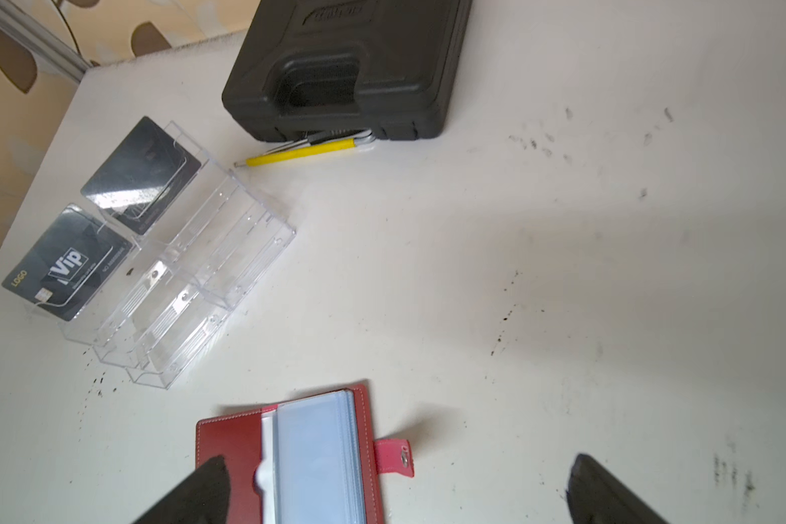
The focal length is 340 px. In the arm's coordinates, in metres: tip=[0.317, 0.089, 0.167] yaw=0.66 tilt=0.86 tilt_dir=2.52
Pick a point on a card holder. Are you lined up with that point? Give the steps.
Card holder: pixel (315, 471)
Where the gripper would land if it went straight down: (466, 442)
Offset right in the image: about -0.117 m
Offset up in the image: about -0.022 m
Image right, in the arm's axes = (cos(yaw), sin(yaw)) = (cos(0.66), sin(0.66)) = (0.790, 0.613)
Image up, in the arm's axes = (-sin(yaw), cos(yaw)) = (-0.613, 0.790)
Move = offset right * image right + offset up * image up = -0.117 * (0.790, 0.613) + (-0.022) * (-0.613, 0.790) = (-0.079, -0.089) m
New position = tip + move = (0.317, 0.089) + (-0.079, -0.089) = (0.238, 0.000) m
Distance to move = sqrt((-0.079)^2 + (-0.089)^2) = 0.119 m
Lined up (within 0.02 m)? 0.119 >= 0.02, so no
